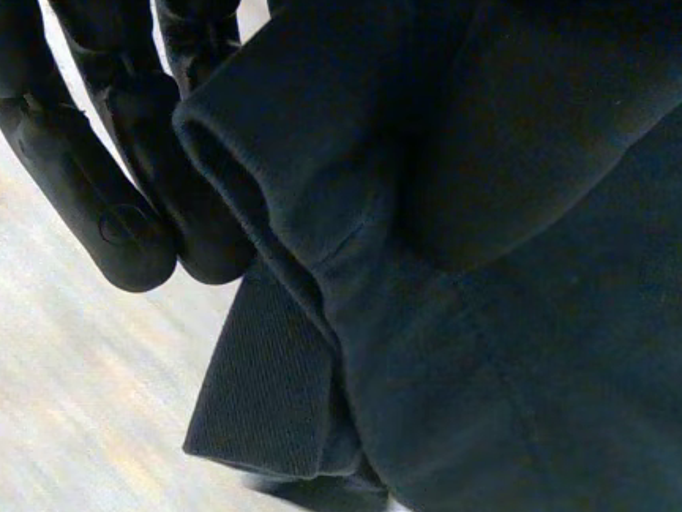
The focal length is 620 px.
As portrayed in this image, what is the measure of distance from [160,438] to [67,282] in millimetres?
156

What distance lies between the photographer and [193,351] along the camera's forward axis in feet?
1.729

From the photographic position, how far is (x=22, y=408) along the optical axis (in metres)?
0.488

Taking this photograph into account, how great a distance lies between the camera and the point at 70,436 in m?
0.498

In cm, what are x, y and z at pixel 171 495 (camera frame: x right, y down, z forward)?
(-14.8, 20.9, 52.0)

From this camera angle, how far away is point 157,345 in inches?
20.42

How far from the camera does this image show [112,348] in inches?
20.03

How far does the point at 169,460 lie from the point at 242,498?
2.91 inches

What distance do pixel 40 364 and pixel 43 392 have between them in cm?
2.4

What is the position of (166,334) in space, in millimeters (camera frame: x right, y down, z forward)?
(-151, 67, 521)

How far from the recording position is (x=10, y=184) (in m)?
0.489

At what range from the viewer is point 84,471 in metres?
0.500

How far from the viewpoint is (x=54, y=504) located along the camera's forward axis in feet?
1.616

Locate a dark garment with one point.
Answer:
(570,381)

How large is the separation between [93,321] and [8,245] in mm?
93

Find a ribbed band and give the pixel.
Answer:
(272,397)
